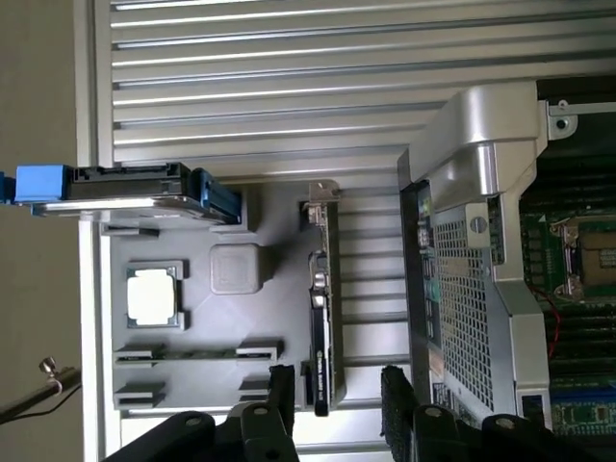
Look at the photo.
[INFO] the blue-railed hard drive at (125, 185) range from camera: 0.21 meters
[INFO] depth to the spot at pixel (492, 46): 0.37 meters
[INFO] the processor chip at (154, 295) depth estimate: 0.34 meters
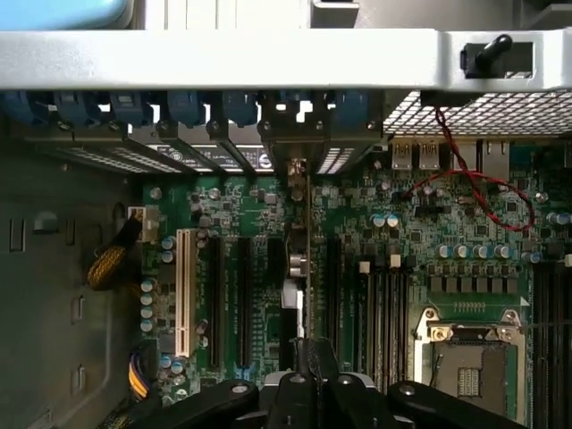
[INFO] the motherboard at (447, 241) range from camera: 0.24 meters
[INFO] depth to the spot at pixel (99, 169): 0.21 meters
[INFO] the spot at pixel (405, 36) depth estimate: 0.10 meters
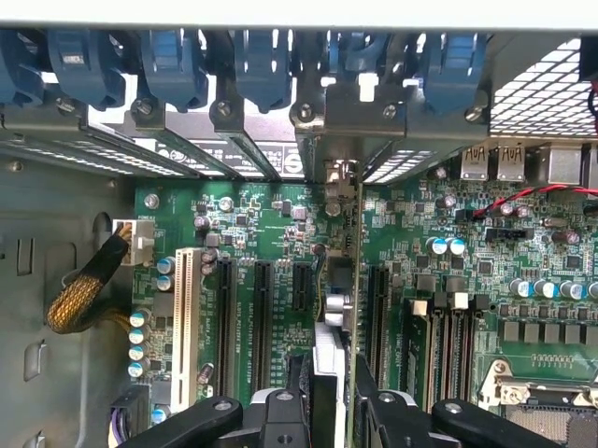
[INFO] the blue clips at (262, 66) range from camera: 0.08 meters
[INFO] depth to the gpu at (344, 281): 0.15 meters
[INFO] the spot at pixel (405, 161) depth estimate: 0.12 meters
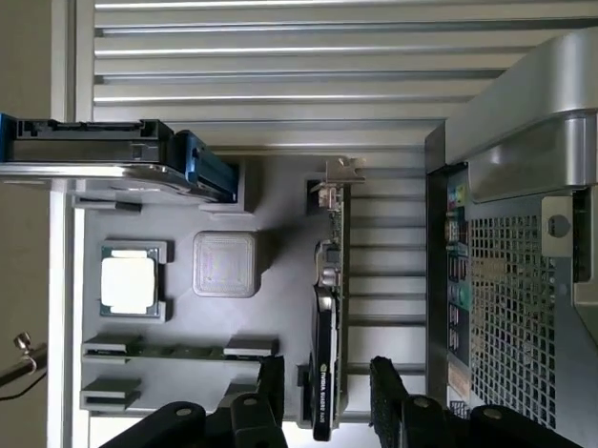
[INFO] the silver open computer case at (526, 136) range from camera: 0.17 meters
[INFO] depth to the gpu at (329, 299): 0.23 meters
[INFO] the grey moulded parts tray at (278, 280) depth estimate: 0.30 meters
